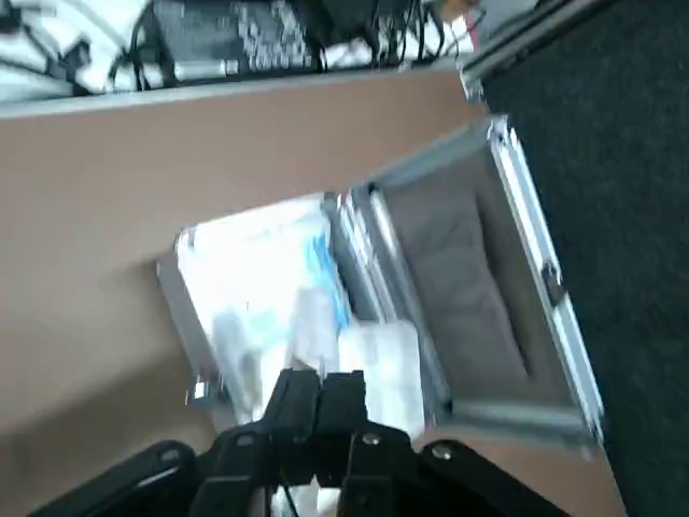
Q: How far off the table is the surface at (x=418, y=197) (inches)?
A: Approximately 6.8 inches
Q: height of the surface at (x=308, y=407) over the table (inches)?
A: Approximately 13.0 inches
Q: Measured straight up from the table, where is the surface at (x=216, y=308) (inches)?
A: Approximately 3.6 inches
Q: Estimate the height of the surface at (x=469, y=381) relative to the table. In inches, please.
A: Approximately 6.3 inches
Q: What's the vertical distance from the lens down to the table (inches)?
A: Approximately 17.5 inches
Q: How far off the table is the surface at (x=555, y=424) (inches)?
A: Approximately 9.3 inches
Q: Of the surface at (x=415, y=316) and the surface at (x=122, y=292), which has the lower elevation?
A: The surface at (x=122, y=292)
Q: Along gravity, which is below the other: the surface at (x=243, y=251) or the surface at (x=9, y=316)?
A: The surface at (x=9, y=316)
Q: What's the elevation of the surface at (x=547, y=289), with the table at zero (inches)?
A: Approximately 10.9 inches
